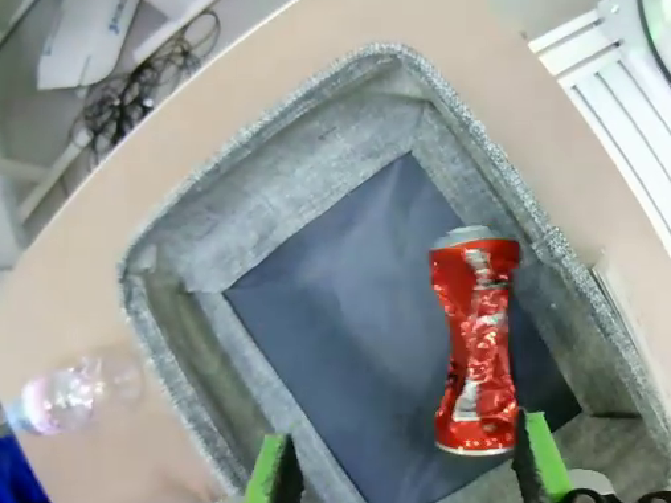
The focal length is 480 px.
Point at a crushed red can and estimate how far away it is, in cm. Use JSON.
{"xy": [474, 261], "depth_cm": 25.0}
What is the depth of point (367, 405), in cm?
31.3
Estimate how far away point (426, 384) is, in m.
0.30
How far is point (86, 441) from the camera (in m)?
0.38
